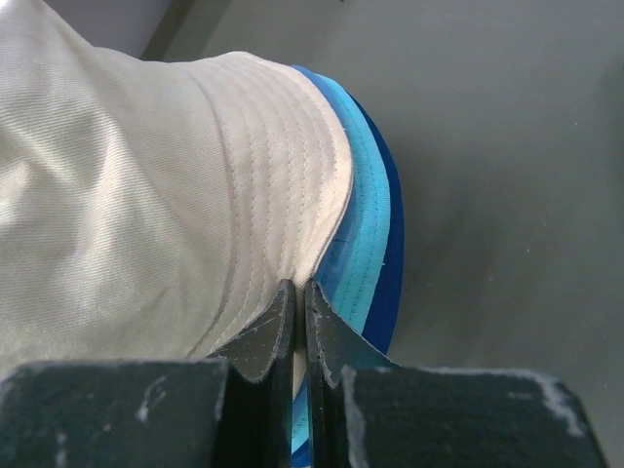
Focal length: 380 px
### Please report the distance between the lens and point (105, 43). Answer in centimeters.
I'd say 64.3 centimeters.

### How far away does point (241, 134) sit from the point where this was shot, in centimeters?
Depth: 15.3 centimeters.

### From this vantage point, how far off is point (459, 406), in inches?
Maybe 1.3 inches.

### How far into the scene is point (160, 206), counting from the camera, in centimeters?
That's 13.0 centimeters.

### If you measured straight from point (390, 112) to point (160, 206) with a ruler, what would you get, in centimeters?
That's roughly 24.3 centimeters.

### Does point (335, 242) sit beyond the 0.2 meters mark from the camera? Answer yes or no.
no

